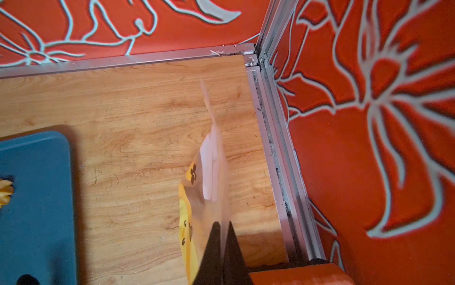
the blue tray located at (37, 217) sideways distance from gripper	28 cm to the left
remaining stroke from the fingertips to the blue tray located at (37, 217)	10 cm
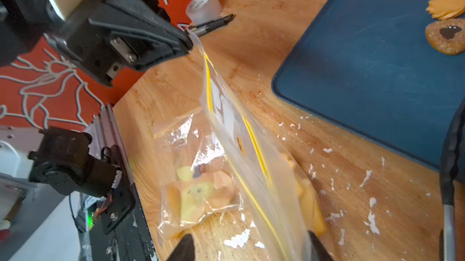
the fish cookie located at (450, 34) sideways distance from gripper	24 cm to the right
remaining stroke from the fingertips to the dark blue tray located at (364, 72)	24 cm
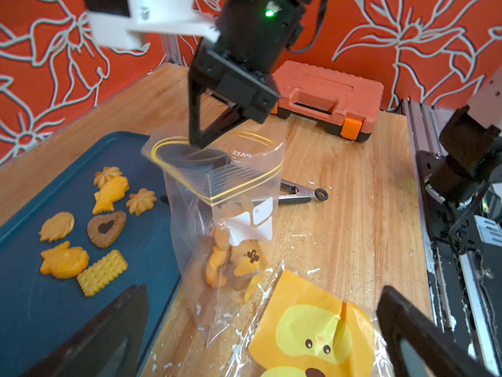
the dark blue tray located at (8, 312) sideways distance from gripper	29 cm to the left
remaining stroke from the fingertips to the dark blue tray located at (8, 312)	10 cm
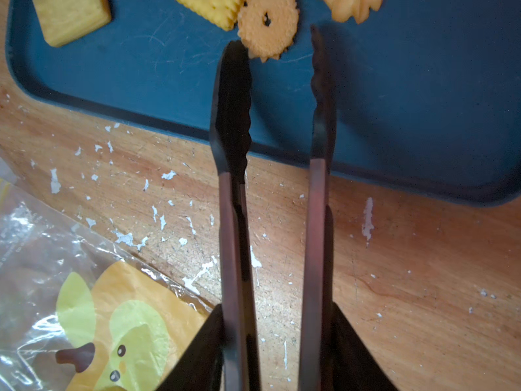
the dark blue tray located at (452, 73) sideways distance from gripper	12 cm to the right
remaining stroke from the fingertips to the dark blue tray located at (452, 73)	10 cm
